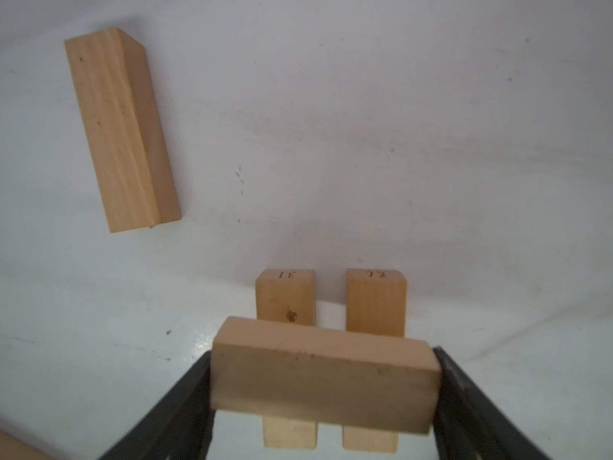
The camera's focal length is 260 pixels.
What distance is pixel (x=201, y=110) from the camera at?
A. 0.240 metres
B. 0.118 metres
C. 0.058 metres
B. 0.118 metres

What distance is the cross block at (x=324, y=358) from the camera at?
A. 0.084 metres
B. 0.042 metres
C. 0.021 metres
A. 0.084 metres

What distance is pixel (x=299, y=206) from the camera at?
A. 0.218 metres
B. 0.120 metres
B. 0.120 metres

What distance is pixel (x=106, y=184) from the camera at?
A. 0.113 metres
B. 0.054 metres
A. 0.113 metres

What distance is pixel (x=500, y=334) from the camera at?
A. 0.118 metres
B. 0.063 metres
A. 0.118 metres

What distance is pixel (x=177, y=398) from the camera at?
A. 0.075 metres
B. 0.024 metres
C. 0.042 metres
A. 0.075 metres

